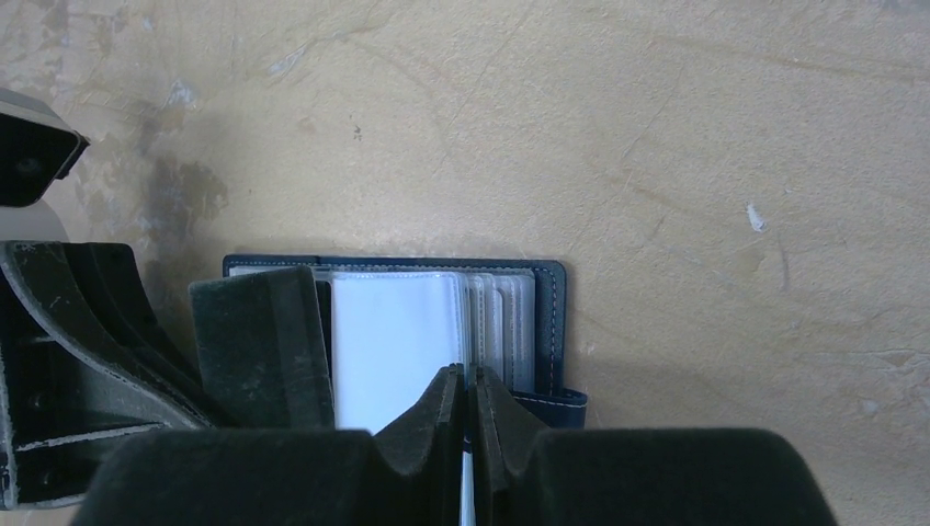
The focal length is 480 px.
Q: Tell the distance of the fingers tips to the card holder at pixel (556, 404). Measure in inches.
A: About 1.3 inches
